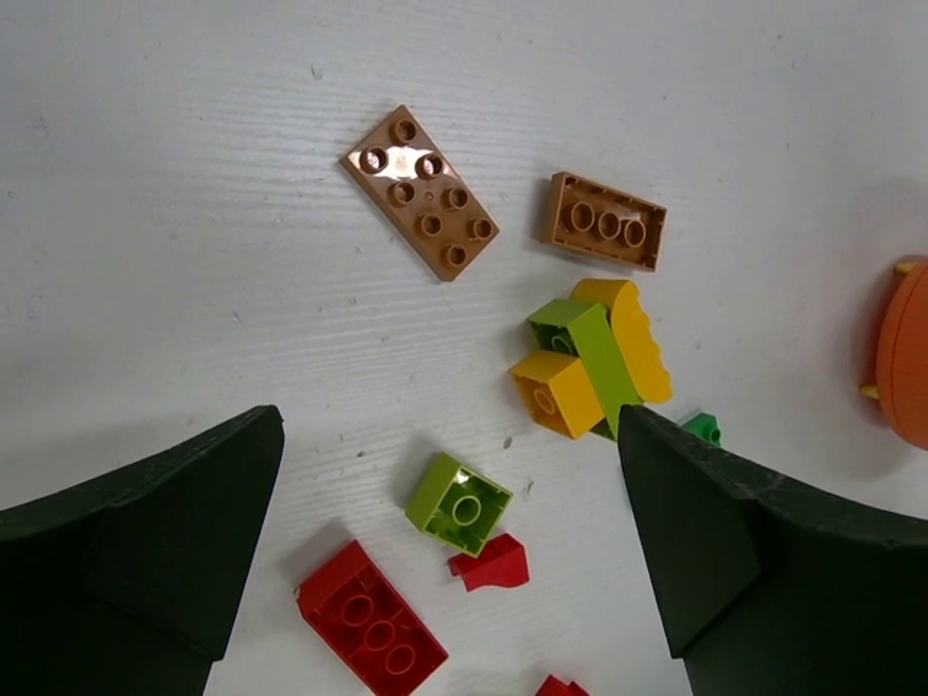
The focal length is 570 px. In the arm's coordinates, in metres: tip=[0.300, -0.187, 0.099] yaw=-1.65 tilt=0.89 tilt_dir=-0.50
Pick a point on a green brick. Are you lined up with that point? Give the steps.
Green brick: pixel (456, 506)
Going straight down, the gripper lands at: (354, 377)
Error right in the image ≈ 0.035 m
Error up in the image ≈ -0.053 m
Image right, in the arm's axes = (cos(yaw), sin(yaw)) = (cos(-1.65), sin(-1.65)) = (-0.079, -0.997)
Image up, in the arm's axes = (-sin(yaw), cos(yaw)) = (0.997, -0.079)
Move = error right × image right + error up × image up = 0.035 × (-0.079, -0.997) + (-0.053) × (0.997, -0.079) = (-0.056, -0.031) m
Target = tip + move = (0.300, -0.187) + (-0.056, -0.031) = (0.244, -0.218) m
Length of the move = √((-0.056)² + (-0.031)²) = 0.064 m
Lined up (within 0.02 m)? 0.064 ≥ 0.02, so no
